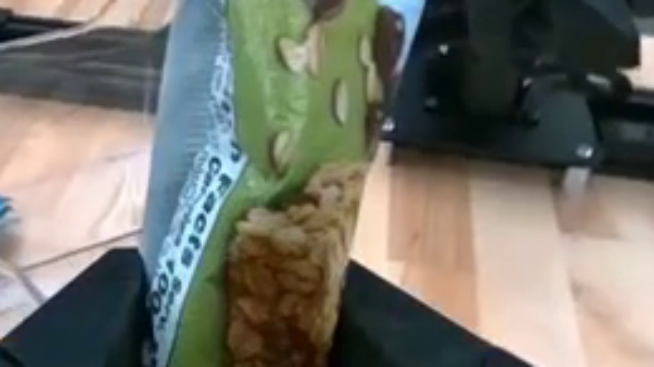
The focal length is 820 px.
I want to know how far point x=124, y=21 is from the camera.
589 millimetres
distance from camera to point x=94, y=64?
515 millimetres
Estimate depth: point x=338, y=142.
84 millimetres
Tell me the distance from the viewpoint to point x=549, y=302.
420 millimetres
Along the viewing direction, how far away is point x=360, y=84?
84 millimetres
